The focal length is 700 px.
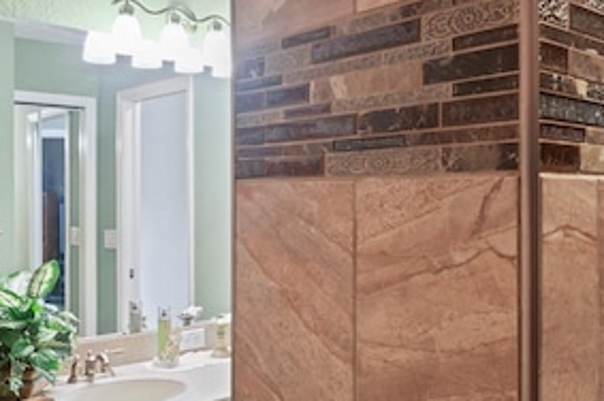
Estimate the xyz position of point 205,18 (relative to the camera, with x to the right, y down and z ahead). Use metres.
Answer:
(-0.37, -0.71, 2.70)

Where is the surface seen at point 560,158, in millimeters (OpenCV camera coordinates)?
(214, -35, 577)

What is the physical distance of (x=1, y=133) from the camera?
219cm

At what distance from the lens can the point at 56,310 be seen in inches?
89.1

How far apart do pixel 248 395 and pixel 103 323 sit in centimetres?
177

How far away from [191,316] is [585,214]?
7.05 ft

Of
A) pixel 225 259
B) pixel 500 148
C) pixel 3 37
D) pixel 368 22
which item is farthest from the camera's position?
pixel 225 259

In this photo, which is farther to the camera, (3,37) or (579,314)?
(3,37)

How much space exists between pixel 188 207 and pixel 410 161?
2102 millimetres

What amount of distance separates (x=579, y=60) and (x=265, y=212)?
36cm

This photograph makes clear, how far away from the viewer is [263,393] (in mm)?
778

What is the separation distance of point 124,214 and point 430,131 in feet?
6.75

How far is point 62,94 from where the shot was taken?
235 centimetres

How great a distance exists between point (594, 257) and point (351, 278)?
0.22 m

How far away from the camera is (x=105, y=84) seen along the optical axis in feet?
8.00

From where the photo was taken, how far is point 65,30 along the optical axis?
2.30 metres

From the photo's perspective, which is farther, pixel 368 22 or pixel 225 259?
pixel 225 259

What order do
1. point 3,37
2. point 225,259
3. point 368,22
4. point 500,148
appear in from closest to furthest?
point 500,148
point 368,22
point 3,37
point 225,259

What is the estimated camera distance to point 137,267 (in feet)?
8.35

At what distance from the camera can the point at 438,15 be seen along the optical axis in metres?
0.61

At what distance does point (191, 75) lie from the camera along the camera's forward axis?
8.74 ft

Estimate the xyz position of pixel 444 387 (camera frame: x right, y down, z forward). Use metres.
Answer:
(0.12, 0.16, 0.60)

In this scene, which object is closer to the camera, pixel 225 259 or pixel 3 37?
pixel 3 37
